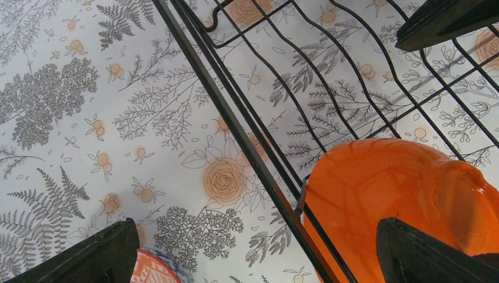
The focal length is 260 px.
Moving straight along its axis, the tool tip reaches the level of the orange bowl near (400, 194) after 3 cm.
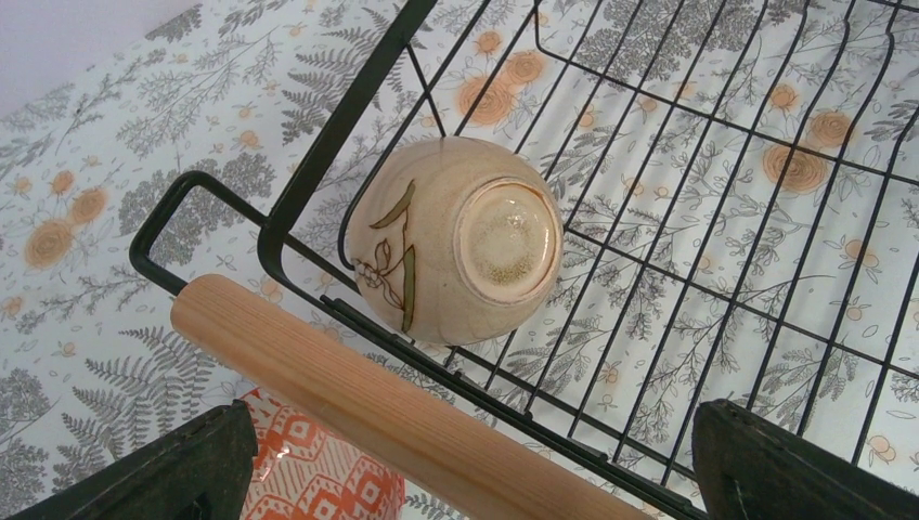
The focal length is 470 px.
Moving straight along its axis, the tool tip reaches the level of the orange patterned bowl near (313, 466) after 13 cm.
